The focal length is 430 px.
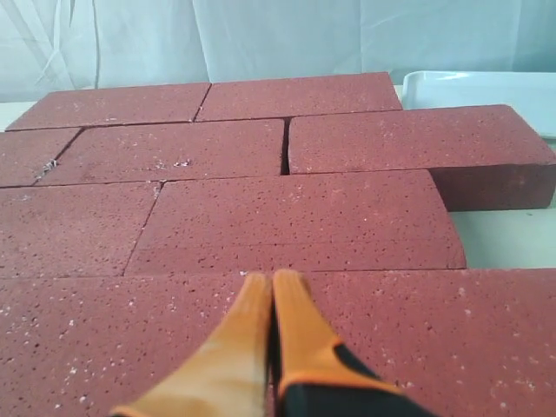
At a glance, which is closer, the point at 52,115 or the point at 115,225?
the point at 115,225

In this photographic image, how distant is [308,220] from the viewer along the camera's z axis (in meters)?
0.334

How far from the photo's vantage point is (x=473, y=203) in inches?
15.58

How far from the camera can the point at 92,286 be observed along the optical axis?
0.296m

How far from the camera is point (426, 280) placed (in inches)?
10.83

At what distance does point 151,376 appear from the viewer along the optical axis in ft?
0.780

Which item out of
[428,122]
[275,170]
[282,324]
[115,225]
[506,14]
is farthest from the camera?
[506,14]

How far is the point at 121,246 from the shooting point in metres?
0.330

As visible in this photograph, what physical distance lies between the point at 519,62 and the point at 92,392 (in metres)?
0.679

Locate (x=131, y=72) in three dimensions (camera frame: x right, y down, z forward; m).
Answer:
(-0.243, -0.198, 0.721)

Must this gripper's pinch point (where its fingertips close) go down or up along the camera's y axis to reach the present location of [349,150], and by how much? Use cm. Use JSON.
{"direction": "up", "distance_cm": 7.0}

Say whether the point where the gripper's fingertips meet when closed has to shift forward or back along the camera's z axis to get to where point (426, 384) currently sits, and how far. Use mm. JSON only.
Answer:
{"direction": "forward", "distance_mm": 101}

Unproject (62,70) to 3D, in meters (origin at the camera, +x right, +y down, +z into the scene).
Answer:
(-0.366, -0.205, 0.738)

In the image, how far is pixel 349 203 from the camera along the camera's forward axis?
13.61 inches

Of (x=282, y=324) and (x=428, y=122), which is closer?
(x=282, y=324)

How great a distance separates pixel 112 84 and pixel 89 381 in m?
0.604

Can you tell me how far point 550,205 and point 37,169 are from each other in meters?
0.494

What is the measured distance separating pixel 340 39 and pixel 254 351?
63.2 centimetres

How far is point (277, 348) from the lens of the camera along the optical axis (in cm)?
9.6

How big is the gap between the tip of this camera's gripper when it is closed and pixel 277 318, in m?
0.026

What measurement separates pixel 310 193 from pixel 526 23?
0.469 meters

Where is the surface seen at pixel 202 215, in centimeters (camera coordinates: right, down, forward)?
(-6.0, 2.1, 35.0)

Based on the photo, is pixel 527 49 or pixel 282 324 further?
pixel 527 49

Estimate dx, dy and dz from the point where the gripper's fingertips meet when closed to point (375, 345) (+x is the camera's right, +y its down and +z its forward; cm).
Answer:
(5.6, 5.5, 12.1)

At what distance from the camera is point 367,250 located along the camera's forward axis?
0.302 m

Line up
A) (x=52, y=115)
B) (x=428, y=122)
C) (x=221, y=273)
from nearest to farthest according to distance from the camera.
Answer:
(x=221, y=273) < (x=428, y=122) < (x=52, y=115)

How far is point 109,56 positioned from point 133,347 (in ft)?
1.921
